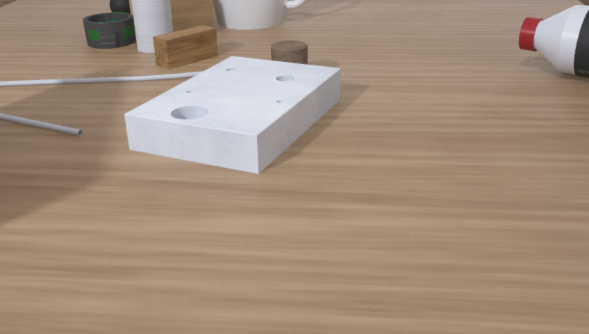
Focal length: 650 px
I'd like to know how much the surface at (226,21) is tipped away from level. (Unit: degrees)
77 degrees
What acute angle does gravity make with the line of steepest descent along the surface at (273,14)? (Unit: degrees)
11 degrees
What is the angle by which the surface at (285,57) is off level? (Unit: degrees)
90 degrees
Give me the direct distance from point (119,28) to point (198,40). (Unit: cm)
10.7 centimetres
